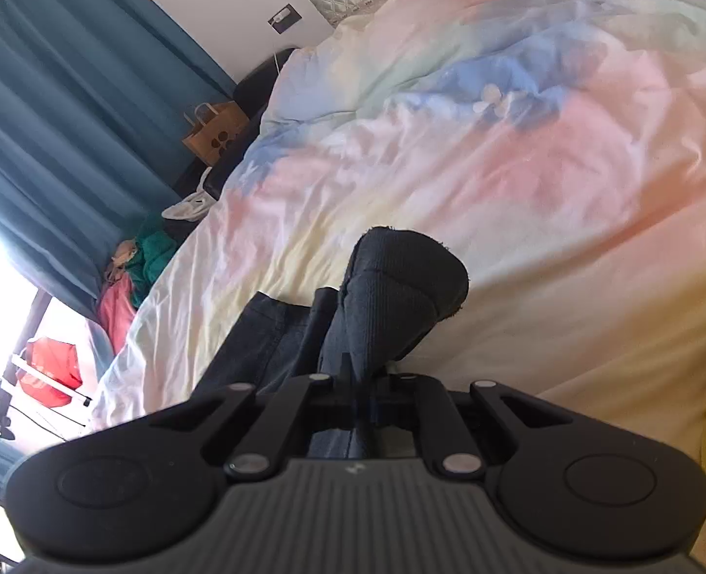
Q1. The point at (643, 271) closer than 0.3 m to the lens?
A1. Yes.

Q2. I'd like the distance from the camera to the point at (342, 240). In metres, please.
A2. 0.454 m.

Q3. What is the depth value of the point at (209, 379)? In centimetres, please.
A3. 44.4 cm.

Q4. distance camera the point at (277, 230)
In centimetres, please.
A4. 58.8 cm.

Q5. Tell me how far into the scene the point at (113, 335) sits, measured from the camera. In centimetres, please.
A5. 130.0 cm.

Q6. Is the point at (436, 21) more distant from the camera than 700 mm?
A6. No.

